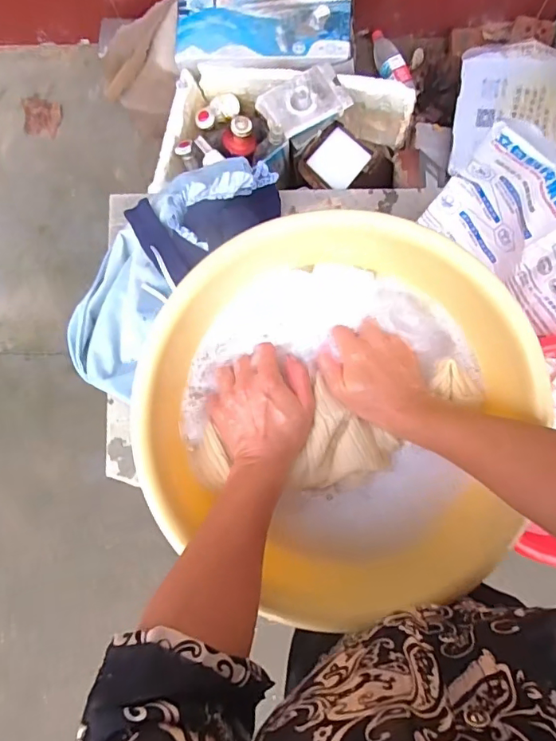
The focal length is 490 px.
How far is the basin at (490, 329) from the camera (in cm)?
49.3
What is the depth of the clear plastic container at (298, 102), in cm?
112.4
